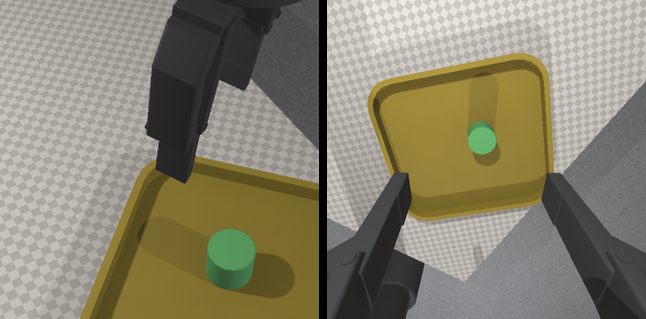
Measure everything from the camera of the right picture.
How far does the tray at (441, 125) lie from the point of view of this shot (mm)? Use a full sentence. By my estimate, the tray at (441, 125) is 287 millimeters from the camera.
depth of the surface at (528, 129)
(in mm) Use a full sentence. The surface at (528, 129) appears at a camera distance of 300 millimeters.
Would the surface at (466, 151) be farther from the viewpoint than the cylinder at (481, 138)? yes
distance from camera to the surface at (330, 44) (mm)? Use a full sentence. The z-distance from the camera to the surface at (330, 44) is 231 millimeters.
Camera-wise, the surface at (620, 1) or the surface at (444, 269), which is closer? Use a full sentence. In the comparison between the surface at (620, 1) and the surface at (444, 269), the closer to the camera is the surface at (620, 1).
